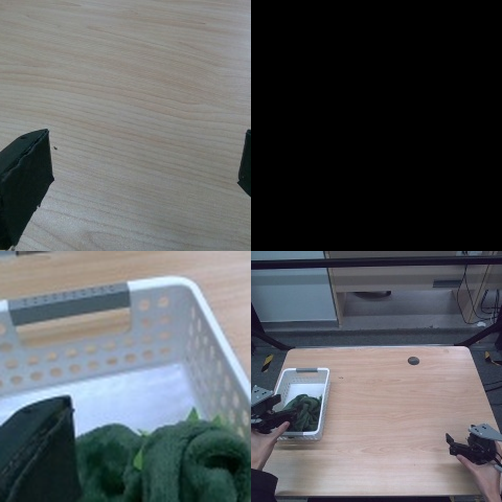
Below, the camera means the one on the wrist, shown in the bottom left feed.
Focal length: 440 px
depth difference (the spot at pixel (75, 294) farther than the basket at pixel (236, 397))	5.6 centimeters
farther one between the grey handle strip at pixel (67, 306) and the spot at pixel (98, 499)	the grey handle strip at pixel (67, 306)
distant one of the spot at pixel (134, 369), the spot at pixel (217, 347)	the spot at pixel (134, 369)
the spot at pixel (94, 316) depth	35.6 centimeters
